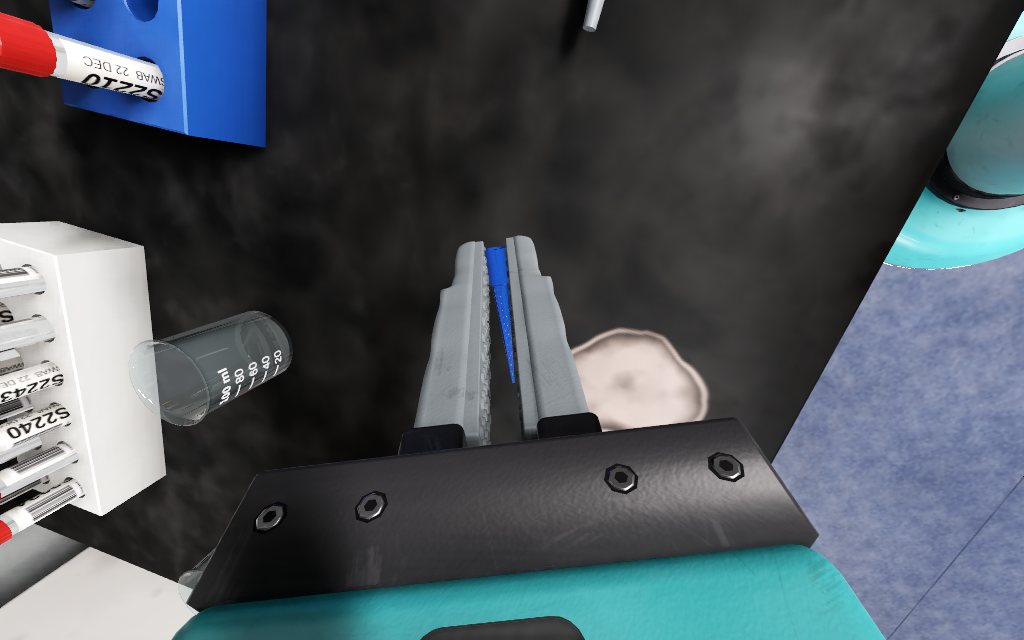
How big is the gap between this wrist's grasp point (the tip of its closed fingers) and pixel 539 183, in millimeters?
73

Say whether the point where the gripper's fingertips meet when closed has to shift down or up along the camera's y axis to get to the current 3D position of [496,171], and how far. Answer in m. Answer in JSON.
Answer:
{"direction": "up", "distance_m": 0.057}

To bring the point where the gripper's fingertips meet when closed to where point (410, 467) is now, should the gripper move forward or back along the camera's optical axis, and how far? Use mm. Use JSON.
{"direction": "back", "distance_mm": 104}

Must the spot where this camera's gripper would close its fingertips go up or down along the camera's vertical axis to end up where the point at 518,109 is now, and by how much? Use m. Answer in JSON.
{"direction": "up", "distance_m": 0.085}

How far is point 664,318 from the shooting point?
22.3 centimetres

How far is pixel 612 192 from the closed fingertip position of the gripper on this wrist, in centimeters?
8.5

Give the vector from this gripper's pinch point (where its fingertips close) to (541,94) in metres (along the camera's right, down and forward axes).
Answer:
(0.022, -0.091, 0.036)

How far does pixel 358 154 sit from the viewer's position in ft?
0.757

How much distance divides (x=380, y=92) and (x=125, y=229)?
0.738 ft

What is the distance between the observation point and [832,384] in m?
0.975

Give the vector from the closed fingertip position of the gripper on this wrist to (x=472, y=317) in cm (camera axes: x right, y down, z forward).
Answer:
(-0.5, 2.6, -5.1)

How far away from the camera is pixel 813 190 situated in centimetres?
19.0

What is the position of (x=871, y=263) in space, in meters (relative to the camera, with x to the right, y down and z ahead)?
(0.180, -0.028, 0.195)

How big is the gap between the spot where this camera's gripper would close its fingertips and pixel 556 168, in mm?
78

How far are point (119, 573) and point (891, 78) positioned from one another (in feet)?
2.643

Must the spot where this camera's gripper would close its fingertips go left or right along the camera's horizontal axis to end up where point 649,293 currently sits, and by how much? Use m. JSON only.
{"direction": "right", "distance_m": 0.085}

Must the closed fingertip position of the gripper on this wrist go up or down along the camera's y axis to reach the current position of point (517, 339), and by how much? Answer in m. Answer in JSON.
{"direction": "down", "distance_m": 0.032}

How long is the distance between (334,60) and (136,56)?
0.089 meters

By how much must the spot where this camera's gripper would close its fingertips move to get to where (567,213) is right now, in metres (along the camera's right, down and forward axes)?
(0.037, -0.033, 0.051)

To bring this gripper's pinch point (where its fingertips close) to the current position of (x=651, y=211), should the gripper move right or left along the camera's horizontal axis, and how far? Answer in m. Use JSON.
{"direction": "right", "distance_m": 0.081}
